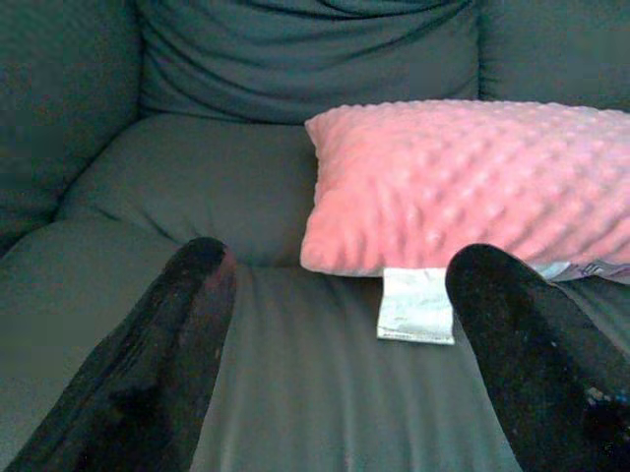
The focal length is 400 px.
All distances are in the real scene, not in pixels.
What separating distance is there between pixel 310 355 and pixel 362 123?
191mm

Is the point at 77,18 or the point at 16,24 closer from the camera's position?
the point at 16,24

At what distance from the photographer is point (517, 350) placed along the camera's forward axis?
74mm

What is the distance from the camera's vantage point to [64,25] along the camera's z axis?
0.381 meters

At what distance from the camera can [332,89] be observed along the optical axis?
0.523 meters

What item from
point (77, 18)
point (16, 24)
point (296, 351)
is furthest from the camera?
point (77, 18)

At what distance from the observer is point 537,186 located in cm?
26.1

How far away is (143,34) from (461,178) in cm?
46.6

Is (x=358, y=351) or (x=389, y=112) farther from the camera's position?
(x=389, y=112)

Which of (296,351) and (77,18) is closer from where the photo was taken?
(296,351)

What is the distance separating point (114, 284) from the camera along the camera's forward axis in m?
0.255

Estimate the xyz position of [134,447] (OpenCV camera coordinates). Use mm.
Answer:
(-28, 30, 57)

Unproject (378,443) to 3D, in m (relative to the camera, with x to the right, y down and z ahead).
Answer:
(0.029, 0.112, 0.216)

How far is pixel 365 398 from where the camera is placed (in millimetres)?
229

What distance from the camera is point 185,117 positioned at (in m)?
0.514

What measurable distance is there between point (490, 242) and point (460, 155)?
2.46 inches

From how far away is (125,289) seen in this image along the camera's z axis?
25.4cm

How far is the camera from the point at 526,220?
256mm

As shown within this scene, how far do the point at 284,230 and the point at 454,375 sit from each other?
0.176m

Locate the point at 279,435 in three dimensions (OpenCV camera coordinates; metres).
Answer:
(-0.024, 0.103, 0.207)

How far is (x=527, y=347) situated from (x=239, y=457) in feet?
0.568

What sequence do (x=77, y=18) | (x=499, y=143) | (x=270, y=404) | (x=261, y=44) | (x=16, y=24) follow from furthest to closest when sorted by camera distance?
(x=261, y=44) > (x=77, y=18) > (x=16, y=24) > (x=499, y=143) > (x=270, y=404)

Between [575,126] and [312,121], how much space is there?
0.241 m
